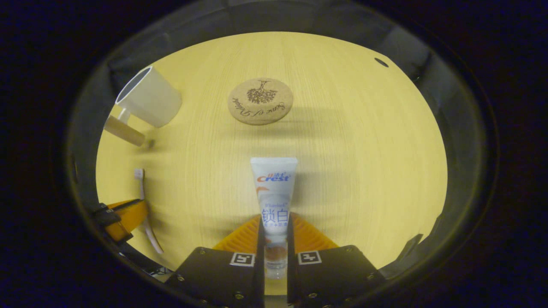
Give me the range from the camera to the white toothpaste tube at (274, 192).
Options: 474 mm | 114 mm | 295 mm | 184 mm
-> 114 mm
Estimate how far from the lens the light wooden desktop at (364, 141) is.
Options: 523 mm | 163 mm | 292 mm | 938 mm
-> 163 mm
Next: the round cork coaster at (260, 101) or the spot at pixel (335, 193), which is closer to the camera?
Options: the round cork coaster at (260, 101) | the spot at pixel (335, 193)
-> the spot at pixel (335, 193)
